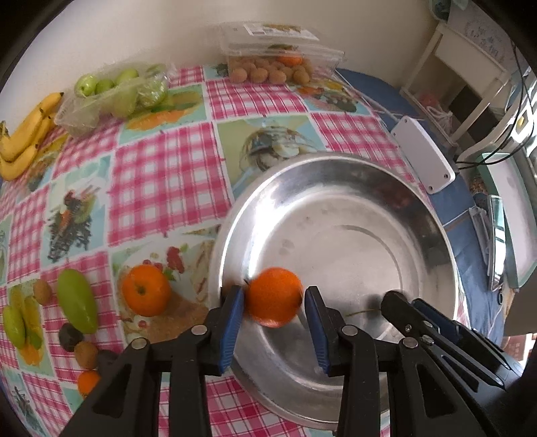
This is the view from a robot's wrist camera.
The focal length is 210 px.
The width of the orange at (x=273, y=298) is 3.4 centimetres.
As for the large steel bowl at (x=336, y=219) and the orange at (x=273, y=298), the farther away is the large steel bowl.
